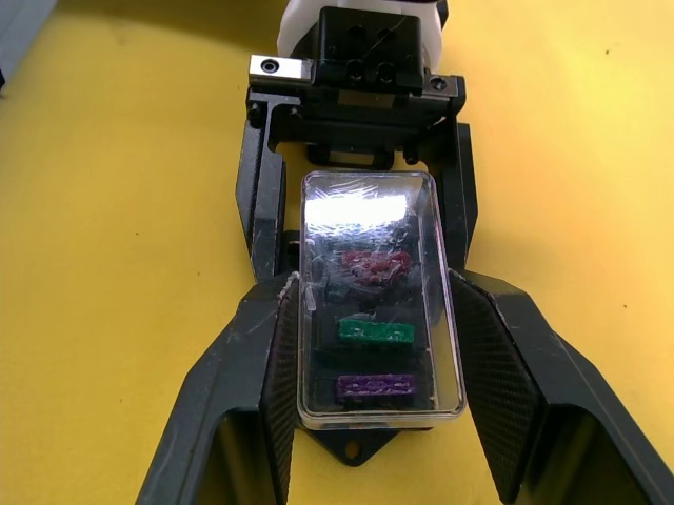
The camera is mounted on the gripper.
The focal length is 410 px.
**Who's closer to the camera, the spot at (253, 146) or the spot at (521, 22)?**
The spot at (253, 146).

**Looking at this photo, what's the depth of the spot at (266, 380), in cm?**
6.1 centimetres.

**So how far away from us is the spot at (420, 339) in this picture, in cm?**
10.6 centimetres.

